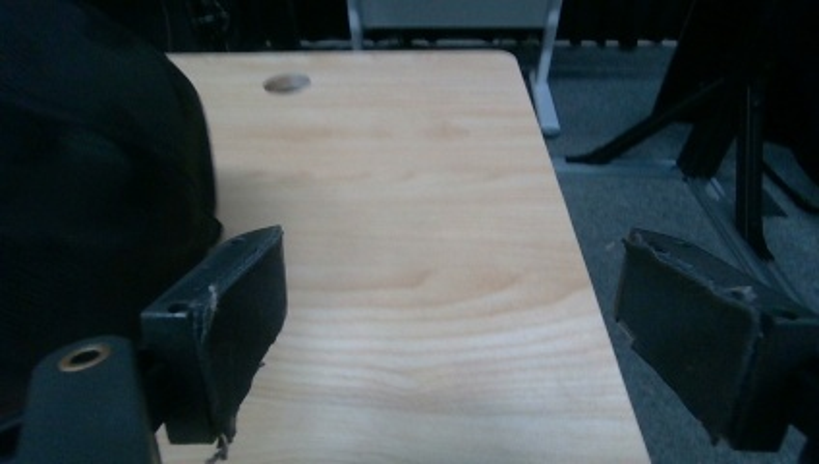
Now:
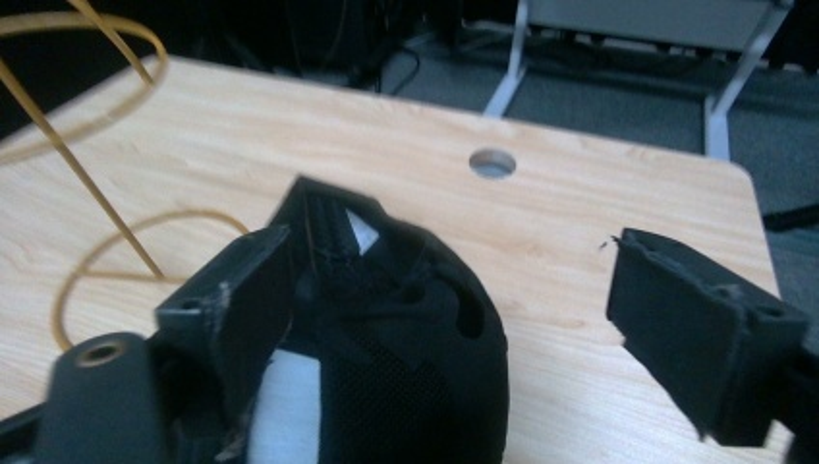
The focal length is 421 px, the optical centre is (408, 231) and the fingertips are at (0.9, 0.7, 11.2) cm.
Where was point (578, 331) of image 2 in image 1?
[364, 180]
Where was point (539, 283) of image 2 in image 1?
[328, 155]
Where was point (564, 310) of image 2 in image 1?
[350, 168]
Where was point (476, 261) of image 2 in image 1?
[264, 153]
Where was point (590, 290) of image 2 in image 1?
[376, 151]
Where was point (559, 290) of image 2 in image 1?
[346, 156]
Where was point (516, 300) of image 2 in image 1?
[304, 170]
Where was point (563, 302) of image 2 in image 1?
[349, 163]
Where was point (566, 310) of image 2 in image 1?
[352, 168]
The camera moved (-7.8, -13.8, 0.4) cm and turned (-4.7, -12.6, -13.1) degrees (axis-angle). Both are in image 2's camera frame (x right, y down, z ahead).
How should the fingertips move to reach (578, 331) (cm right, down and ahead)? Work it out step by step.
Same point in image 1: (364, 180)
Lens distortion: small
Without the rotation = (364, 180) rotated by (4.7, 12.6, 13.1) degrees = (473, 146)
Shift in y = 146 - 331 = -185 px
Pixels from centre = 146 - 231 = -85 px
Depth = (focal length * move down - pixels from centre * move ahead) / shift = (421 * (-13.8) - (-85) * 0.4) / (-185) = (-5809.8 - (-34)) / (-185) = -5775.8 / (-185) = 31.2 cm
Right of the camera = (x - centre x) * depth / focal length = (578 - 408) * 31.2 / 421 = 12.6 cm
Down from the camera = (y - centre y) * depth / focal length = (331 - 231) * 31.2 / 421 = 7.4 cm
Offset = (right, down, depth) - fingertips = (12.6, 7.4, 31.2) - (0.9, 0.7, 11.2) = (11.7, 6.7, 20.0) cm
Would the fingertips close on that exact spot? no
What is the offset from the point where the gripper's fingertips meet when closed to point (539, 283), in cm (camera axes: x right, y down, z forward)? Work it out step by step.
Same point in image 1: (328, 155)
Lens distortion: small
Without the rotation = (328, 155) rotated by (4.7, 12.6, 13.1) degrees = (443, 114)
Shift in y = 114 - 283 = -169 px
Pixels from centre = 114 - 231 = -117 px
Depth = (focal length * move down - pixels from centre * move ahead) / shift = (421 * (-13.8) - (-117) * 0.4) / (-169) = (-5809.8 - (-46.8)) / (-169) = -5763 / (-169) = 34.1 cm
Right of the camera = (x - centre x) * depth / focal length = (539 - 408) * 34.1 / 421 = 10.6 cm
Down from the camera = (y - centre y) * depth / focal length = (283 - 231) * 34.1 / 421 = 4.2 cm
Offset = (right, down, depth) - fingertips = (10.6, 4.2, 34.1) - (0.9, 0.7, 11.2) = (9.7, 3.5, 22.9) cm
Would the fingertips close on that exact spot? no
